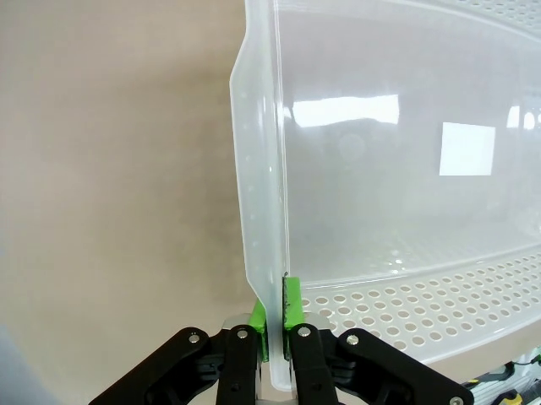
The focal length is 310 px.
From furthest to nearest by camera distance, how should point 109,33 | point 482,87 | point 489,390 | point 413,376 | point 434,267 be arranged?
point 489,390, point 434,267, point 482,87, point 109,33, point 413,376

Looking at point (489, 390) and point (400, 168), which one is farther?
point (489, 390)

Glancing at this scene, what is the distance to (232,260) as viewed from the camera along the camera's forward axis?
0.195 metres

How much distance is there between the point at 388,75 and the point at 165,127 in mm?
138

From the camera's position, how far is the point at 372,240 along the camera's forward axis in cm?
20.4

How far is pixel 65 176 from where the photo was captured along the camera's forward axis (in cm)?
17.1

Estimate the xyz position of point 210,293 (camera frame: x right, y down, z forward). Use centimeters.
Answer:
(-4.2, 6.0, 20.4)

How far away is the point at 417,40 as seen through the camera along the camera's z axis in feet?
0.527

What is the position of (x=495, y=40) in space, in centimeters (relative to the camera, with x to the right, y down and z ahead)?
(16.8, -12.4, 15.8)

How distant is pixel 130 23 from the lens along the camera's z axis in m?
0.142

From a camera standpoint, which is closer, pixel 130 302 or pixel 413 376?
pixel 413 376

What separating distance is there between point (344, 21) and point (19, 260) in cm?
29.8

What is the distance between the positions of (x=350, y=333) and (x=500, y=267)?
185 mm

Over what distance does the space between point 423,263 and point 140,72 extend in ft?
0.761

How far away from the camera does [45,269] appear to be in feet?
0.638

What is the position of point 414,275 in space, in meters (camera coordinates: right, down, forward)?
(0.108, 0.051, 0.208)

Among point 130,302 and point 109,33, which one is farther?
point 130,302

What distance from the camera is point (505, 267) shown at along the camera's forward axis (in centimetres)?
19.2

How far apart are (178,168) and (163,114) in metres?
0.033

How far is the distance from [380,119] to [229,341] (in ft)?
0.502

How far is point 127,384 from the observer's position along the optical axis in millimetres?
72

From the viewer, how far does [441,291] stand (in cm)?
18.3

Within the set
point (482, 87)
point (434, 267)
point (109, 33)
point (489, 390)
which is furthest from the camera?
point (489, 390)
